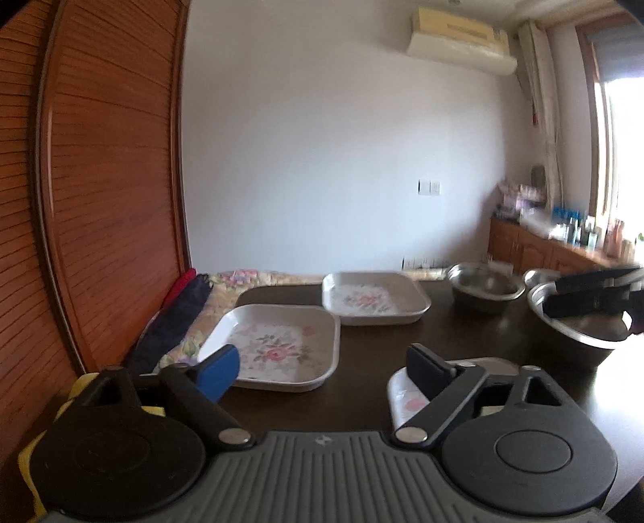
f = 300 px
Input: Let me know the depth of the dark table at <463, 334>. Use a full sentence.
Output: The camera is separated from the dark table at <463, 334> by 0.33 m.
Input: Determine whether pixel <570, 359> or the wooden slatted wardrobe at <101, 181> is closer to the camera. Use a full sentence.
Output: Comparing pixel <570, 359> and the wooden slatted wardrobe at <101, 181>, the smaller distance from the camera belongs to pixel <570, 359>.
Input: Of the floral cloth at <220, 301> and pixel <283, 267>, which is a longer way from the camera? Use a full sentence.
Output: Of the floral cloth at <220, 301> and pixel <283, 267>, the more remote from the camera is pixel <283, 267>.
Input: For pixel <265, 371> and pixel <387, 118>, which is farther from the camera? Use a full sentence.
Output: Of pixel <265, 371> and pixel <387, 118>, the more distant from the viewpoint is pixel <387, 118>.
